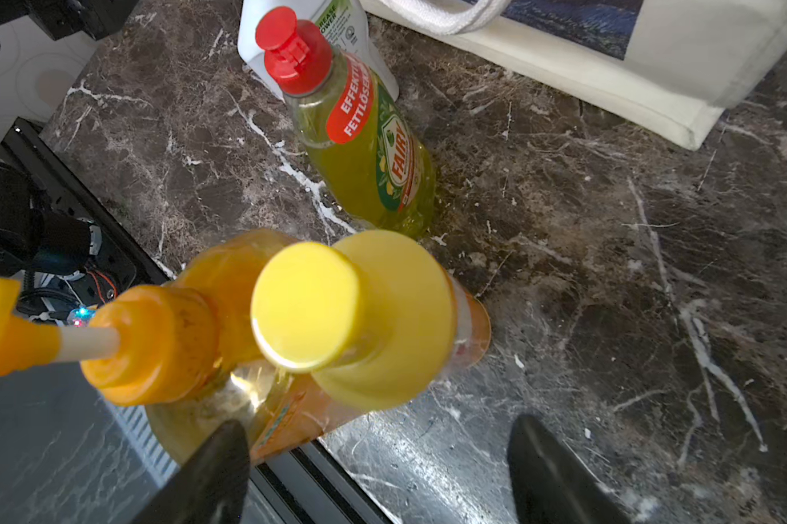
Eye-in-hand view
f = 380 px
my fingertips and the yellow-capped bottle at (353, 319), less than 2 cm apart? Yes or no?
no

